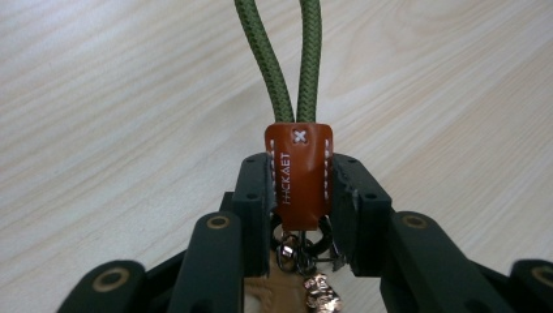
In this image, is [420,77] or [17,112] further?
[420,77]

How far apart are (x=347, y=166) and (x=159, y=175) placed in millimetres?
87

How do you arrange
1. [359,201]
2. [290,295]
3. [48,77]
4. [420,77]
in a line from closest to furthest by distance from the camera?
[359,201] < [290,295] < [48,77] < [420,77]

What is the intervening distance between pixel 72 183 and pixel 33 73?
0.06 meters

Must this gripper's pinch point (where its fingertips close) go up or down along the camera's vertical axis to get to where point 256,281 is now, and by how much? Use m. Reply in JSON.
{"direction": "down", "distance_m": 0.039}

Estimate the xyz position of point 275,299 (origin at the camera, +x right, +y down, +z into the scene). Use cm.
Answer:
(0.0, 5.5, 10.9)

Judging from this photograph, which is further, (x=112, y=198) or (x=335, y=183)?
(x=112, y=198)

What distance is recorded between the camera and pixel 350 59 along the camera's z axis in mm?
162

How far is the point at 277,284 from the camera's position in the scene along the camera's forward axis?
0.338 ft

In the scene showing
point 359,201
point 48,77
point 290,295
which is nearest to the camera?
point 359,201

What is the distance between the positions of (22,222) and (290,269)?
115mm

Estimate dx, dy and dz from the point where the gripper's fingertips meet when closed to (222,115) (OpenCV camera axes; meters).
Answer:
(-0.037, -0.028, 0.030)

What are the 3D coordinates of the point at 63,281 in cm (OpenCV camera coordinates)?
(-8.6, 5.0, 11.4)

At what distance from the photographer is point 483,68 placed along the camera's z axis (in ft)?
0.56

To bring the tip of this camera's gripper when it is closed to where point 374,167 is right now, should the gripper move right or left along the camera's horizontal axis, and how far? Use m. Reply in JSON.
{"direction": "right", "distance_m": 0.040}

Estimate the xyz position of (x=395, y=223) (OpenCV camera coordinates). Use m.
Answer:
(0.029, 0.016, 0.069)

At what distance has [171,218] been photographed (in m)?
0.12

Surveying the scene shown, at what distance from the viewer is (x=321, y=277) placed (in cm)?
11.2

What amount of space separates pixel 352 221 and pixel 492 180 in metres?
0.12

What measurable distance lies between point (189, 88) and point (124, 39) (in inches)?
1.80

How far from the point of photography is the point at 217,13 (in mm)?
161

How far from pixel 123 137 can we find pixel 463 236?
0.563ft

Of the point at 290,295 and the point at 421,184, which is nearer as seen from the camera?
the point at 290,295

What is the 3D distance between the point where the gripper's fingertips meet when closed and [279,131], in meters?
0.03

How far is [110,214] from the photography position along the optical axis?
0.404ft

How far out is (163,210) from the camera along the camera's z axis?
12.6 centimetres

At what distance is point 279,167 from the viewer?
0.310 feet
